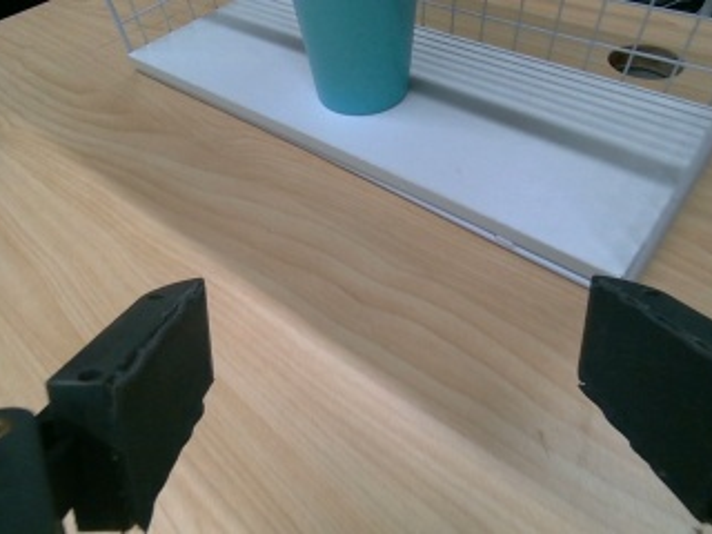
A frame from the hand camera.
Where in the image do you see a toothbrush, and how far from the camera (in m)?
Toothbrush not found.
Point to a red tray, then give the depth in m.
Can't see any red tray.
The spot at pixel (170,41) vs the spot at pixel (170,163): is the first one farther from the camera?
Yes.
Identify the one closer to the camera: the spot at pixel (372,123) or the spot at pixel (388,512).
spot at pixel (388,512)
